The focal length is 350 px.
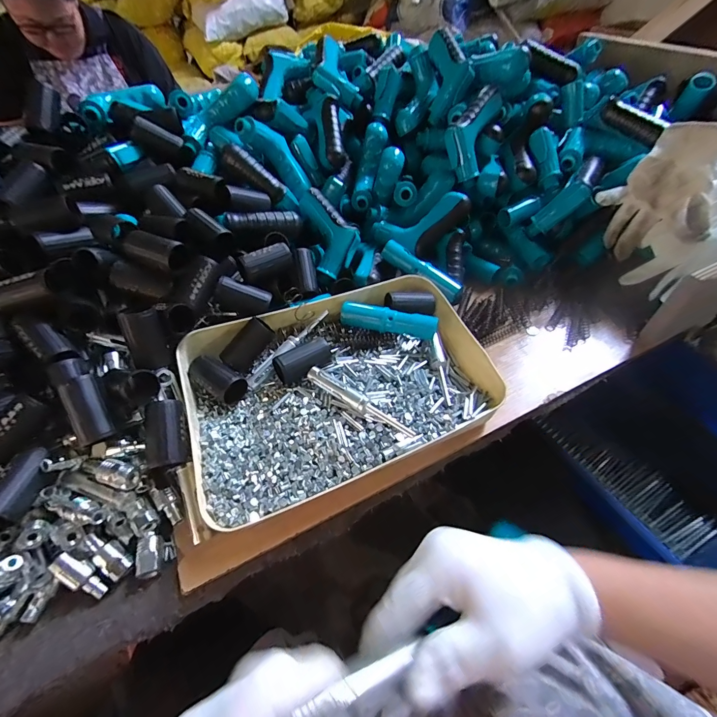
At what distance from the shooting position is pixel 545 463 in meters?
0.631

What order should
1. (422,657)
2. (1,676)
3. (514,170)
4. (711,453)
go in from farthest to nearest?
(711,453), (514,170), (1,676), (422,657)

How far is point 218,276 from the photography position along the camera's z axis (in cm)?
40.6

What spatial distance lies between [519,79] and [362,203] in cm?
29.2

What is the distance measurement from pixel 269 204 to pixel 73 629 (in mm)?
501

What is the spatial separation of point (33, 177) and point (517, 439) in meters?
0.814

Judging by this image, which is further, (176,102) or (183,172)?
(176,102)

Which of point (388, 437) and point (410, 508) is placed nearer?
point (388, 437)

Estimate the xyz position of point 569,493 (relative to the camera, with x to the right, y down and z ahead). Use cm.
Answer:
(36.7, 23.5, 61.2)

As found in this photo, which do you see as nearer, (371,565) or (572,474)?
(572,474)

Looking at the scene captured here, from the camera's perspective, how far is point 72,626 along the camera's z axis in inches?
12.24

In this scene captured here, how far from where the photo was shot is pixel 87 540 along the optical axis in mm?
326

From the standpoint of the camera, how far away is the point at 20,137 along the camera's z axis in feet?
1.495

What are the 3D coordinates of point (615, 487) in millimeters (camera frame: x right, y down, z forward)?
(443, 221, 606)

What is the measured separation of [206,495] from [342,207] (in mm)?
460

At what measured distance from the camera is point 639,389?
78.2cm

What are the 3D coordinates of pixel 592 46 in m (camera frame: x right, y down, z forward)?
(0.378, -0.504, 0.568)

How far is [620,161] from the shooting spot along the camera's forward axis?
1.724ft

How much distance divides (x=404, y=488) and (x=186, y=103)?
2.060 ft

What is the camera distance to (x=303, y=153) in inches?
21.45

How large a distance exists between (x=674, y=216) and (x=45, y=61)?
1.577m

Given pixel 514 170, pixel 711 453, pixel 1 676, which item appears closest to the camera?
pixel 1 676

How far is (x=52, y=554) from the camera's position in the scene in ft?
1.074
